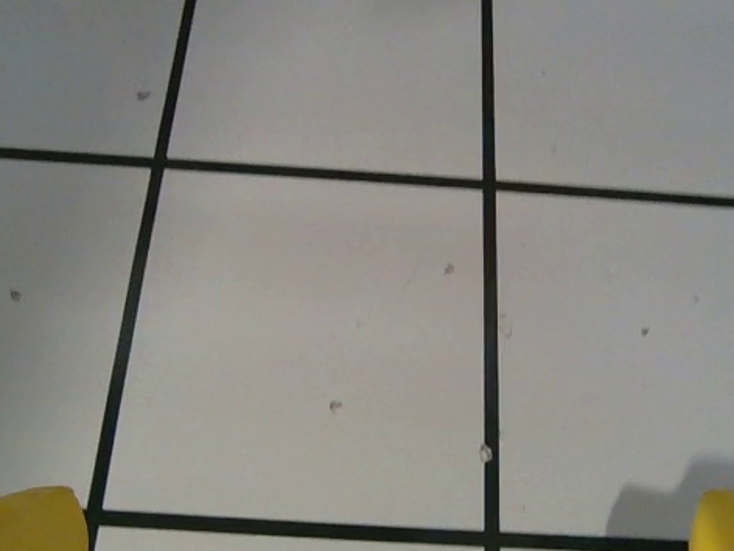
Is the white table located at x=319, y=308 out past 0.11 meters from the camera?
yep
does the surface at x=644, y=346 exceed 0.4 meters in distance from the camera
nope
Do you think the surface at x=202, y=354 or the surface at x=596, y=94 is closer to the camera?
the surface at x=202, y=354
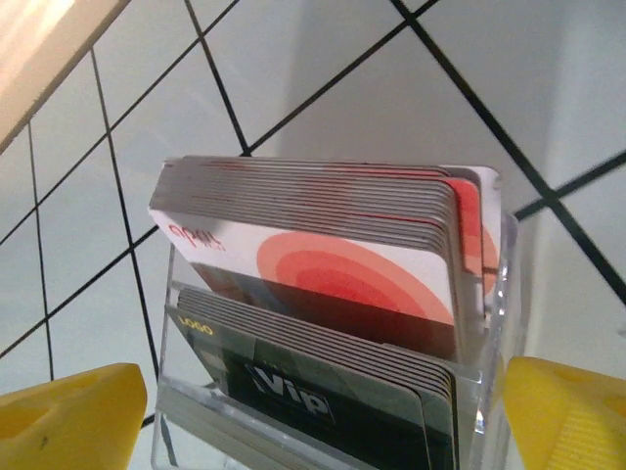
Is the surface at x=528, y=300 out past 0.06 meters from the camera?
yep
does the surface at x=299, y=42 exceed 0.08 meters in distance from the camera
yep
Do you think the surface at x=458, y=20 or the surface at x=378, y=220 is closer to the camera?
the surface at x=378, y=220
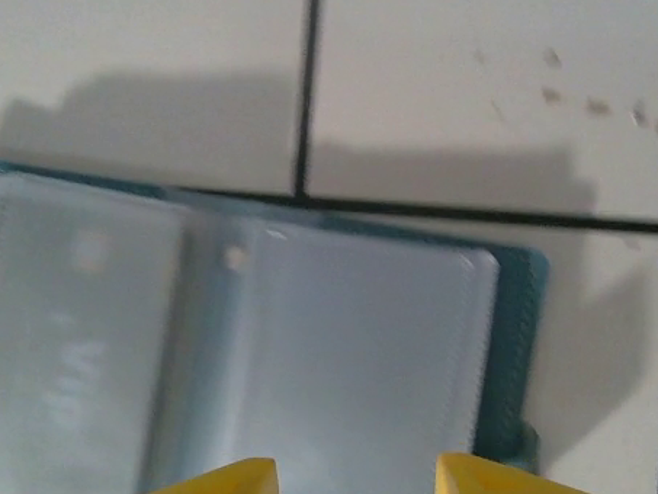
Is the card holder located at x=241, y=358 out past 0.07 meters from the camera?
yep
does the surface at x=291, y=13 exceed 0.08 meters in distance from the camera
yep
